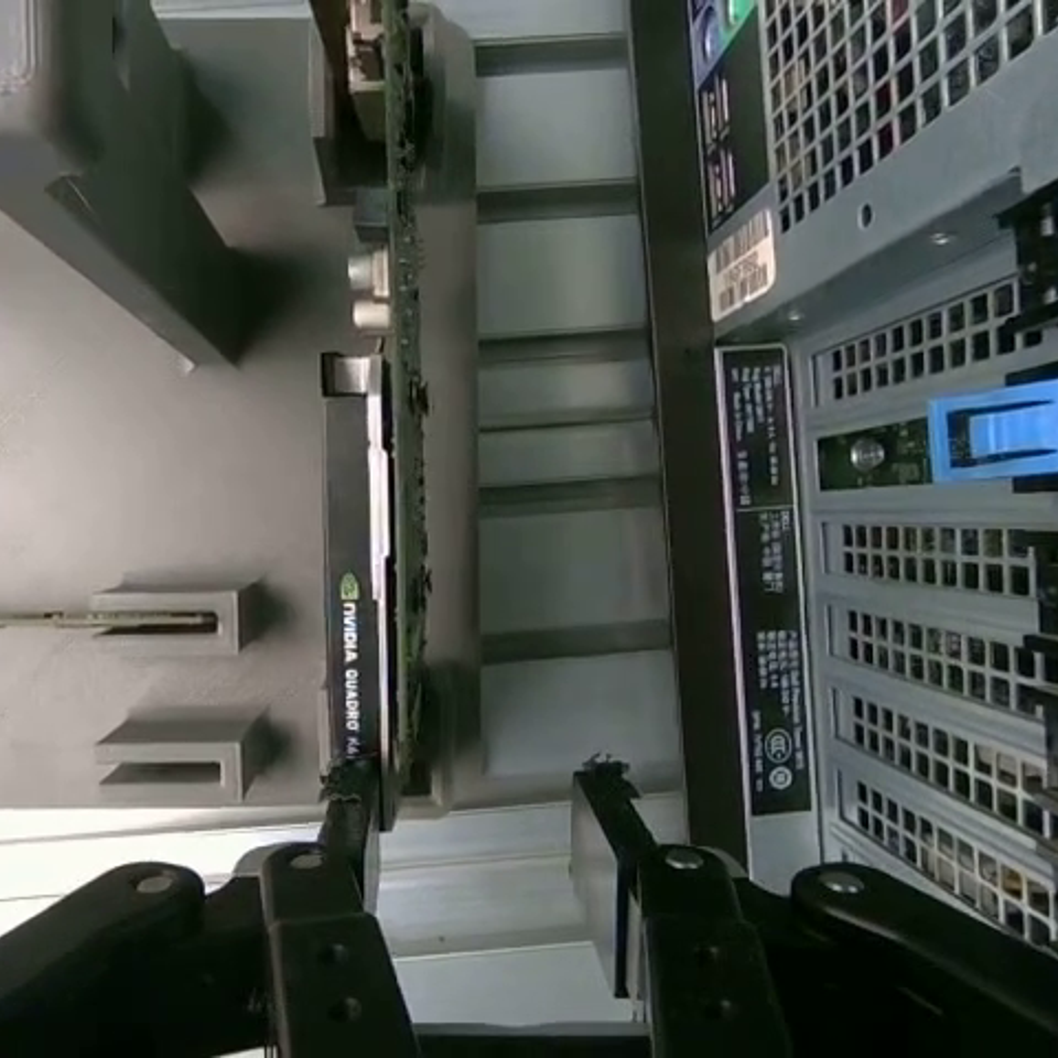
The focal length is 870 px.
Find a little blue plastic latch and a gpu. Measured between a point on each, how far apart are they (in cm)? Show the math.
Little blue plastic latch: at (1039, 419), depth ≈ 10.2 cm
Gpu: at (355, 532), depth ≈ 15.8 cm
Difference across the image ≈ 8.6 cm
Depth difference = 15.8 − 10.2 = 5.6 cm
Straight-line distance = √(difference across the image² + depth difference²) = √(8.6² + 5.6²) = 10.3 cm
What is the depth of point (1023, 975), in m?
0.08
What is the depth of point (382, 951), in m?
0.08
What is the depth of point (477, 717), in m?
0.23
